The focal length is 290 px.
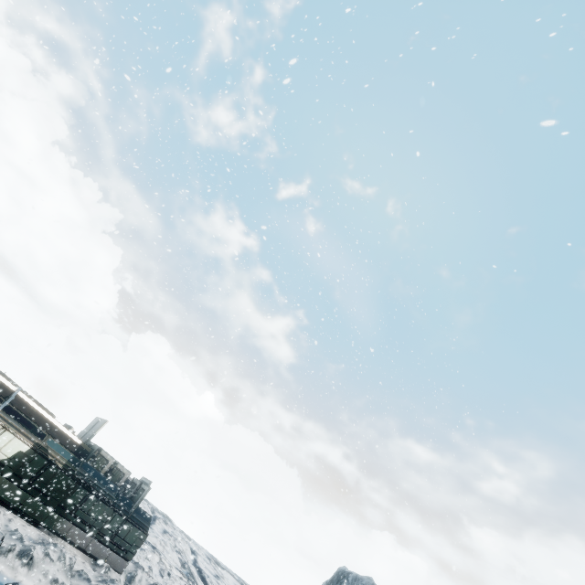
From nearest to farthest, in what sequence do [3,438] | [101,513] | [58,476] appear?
[3,438] < [58,476] < [101,513]

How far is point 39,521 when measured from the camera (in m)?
18.7

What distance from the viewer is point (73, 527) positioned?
19766 millimetres

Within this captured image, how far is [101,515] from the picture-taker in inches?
824

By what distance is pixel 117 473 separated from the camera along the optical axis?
2373 centimetres

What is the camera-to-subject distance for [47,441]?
798 inches

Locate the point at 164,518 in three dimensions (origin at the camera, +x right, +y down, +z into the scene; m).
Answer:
(-20.53, 36.42, 47.09)

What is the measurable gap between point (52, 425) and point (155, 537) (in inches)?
963

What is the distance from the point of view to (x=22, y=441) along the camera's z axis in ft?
61.6

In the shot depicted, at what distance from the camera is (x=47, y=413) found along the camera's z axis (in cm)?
2292

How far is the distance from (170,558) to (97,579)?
2075 cm

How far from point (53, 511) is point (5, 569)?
5840 millimetres

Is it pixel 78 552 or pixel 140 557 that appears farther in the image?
pixel 140 557

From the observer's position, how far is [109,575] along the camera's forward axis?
2019 cm

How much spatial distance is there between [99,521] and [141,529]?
3.36m

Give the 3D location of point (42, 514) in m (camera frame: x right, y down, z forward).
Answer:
(-16.08, 14.26, 18.81)

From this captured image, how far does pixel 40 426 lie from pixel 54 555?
27.5 feet

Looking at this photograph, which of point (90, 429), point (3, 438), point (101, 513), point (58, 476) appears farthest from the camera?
point (90, 429)

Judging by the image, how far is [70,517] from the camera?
19.8 m

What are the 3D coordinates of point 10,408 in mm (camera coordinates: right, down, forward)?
(-22535, 9240, 23375)

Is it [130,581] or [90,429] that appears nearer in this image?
[130,581]

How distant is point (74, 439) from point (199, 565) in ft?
106

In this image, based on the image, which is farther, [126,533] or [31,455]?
[126,533]
